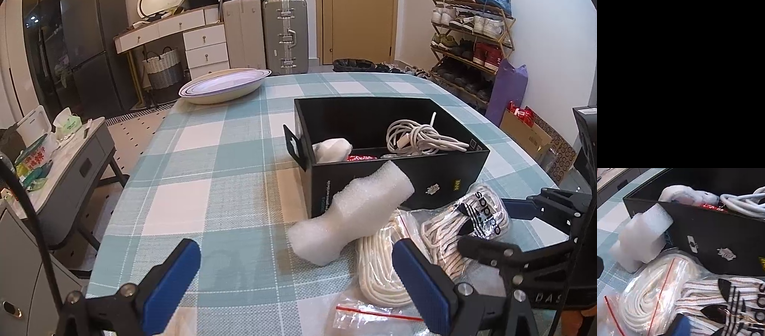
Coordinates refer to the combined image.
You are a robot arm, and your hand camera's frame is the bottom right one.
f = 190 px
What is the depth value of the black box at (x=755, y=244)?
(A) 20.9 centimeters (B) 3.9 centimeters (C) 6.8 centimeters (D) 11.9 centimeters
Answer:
(D)
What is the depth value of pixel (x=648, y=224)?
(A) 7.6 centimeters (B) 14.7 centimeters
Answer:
(B)
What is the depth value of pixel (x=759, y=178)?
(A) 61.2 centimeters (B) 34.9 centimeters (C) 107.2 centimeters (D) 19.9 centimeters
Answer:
(D)
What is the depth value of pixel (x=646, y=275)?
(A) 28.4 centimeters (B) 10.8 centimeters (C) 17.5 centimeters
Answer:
(C)
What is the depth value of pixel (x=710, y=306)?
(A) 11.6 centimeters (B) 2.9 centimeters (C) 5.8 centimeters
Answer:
(A)
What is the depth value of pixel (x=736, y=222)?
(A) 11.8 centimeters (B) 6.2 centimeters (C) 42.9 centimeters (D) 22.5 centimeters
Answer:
(A)
